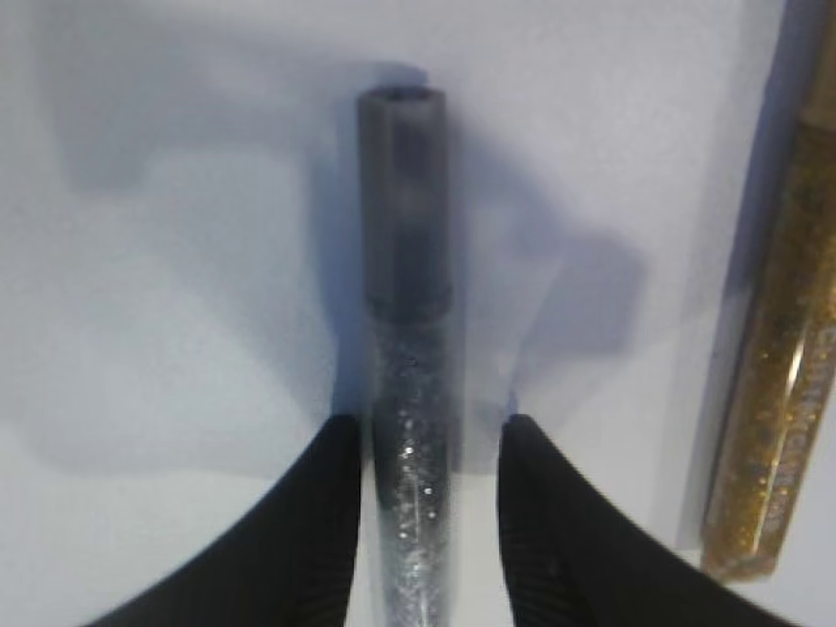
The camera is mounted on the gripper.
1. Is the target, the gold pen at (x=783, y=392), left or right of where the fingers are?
Right, I think.
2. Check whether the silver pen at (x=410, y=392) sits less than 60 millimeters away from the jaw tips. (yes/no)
yes
